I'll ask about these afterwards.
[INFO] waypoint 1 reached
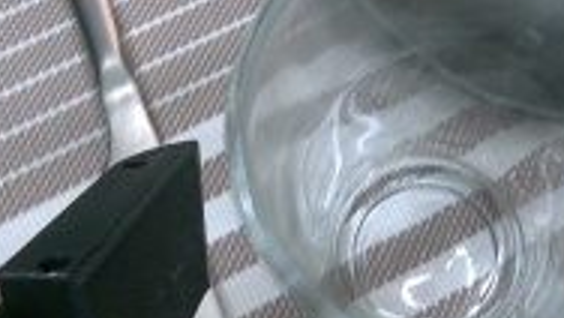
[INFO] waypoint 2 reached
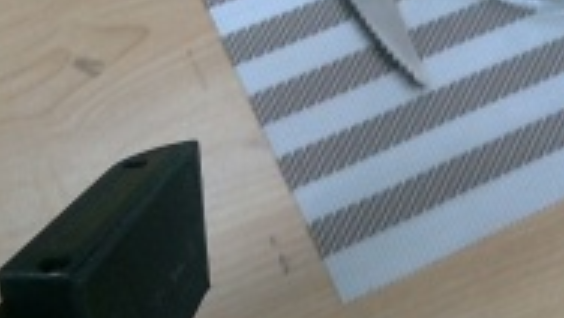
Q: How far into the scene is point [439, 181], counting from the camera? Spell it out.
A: twenty centimetres
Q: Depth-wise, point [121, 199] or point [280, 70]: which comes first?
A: point [121, 199]
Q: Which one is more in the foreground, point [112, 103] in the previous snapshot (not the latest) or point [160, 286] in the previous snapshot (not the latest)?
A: point [160, 286] in the previous snapshot (not the latest)
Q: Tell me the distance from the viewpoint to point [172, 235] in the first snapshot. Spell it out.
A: nine centimetres
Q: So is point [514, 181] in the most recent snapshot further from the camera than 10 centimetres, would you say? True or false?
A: true
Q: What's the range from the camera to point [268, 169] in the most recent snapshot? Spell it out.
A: twenty centimetres
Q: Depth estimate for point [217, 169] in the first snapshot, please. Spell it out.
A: nineteen centimetres
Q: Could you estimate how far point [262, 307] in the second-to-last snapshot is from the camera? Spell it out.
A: eighteen centimetres
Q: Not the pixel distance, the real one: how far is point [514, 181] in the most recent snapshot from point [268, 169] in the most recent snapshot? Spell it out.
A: eight centimetres
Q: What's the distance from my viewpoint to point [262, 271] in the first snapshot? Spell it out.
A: eighteen centimetres
